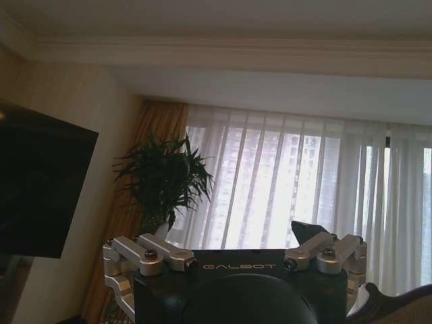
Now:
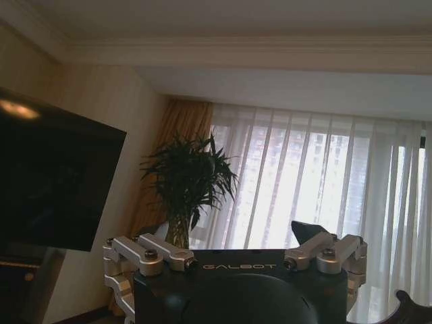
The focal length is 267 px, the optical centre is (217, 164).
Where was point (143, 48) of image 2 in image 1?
[116, 48]
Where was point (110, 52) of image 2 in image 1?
[81, 50]
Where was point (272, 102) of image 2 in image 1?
[247, 104]
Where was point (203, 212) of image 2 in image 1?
[179, 214]
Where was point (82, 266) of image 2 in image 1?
[51, 274]
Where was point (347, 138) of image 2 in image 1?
[319, 138]
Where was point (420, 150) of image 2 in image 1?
[386, 149]
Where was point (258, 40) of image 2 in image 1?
[232, 42]
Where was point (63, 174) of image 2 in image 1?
[29, 177]
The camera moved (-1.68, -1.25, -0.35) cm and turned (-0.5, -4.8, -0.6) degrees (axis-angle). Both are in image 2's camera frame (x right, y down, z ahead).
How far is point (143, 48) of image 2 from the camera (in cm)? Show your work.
In image 1: (116, 48)
Lens distortion: small
Without the rotation = (116, 48) rotated by (0.5, 4.8, 0.6) degrees = (142, 48)
Parallax in x = 142 - 143 = -1 px, too small to triangulate
Estimated depth ≈ 219.8 cm
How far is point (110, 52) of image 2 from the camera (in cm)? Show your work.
In image 1: (81, 50)
Lens distortion: small
Without the rotation = (81, 50) rotated by (0.5, 4.8, 0.6) degrees = (109, 50)
Parallax in y = 50 - 52 = -2 px, too small to triangulate
Estimated depth ≈ 230.6 cm
